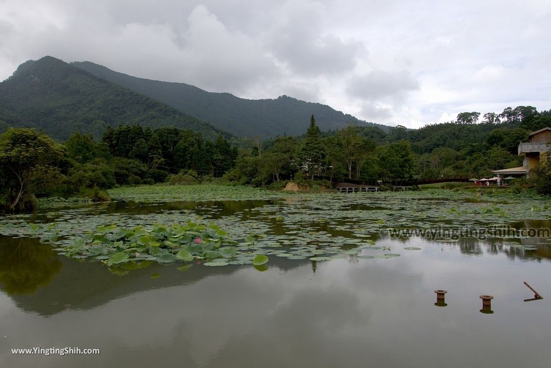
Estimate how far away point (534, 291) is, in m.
4.312
